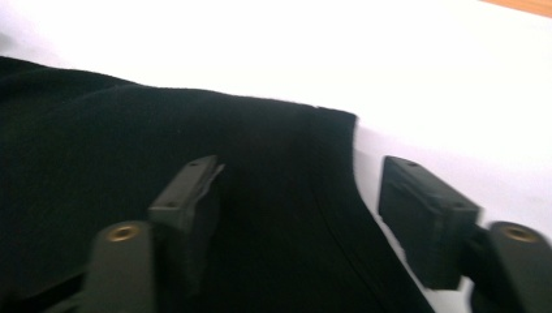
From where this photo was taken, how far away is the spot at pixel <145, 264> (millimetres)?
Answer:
56 mm.
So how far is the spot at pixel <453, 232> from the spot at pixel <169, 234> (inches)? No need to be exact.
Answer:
3 in.
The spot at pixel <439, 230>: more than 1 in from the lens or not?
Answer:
Yes.
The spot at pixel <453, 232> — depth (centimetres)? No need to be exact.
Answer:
7 cm.
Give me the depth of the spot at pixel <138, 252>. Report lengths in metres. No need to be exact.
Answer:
0.06 m.
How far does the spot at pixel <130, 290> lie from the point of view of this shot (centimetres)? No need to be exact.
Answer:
5 cm.
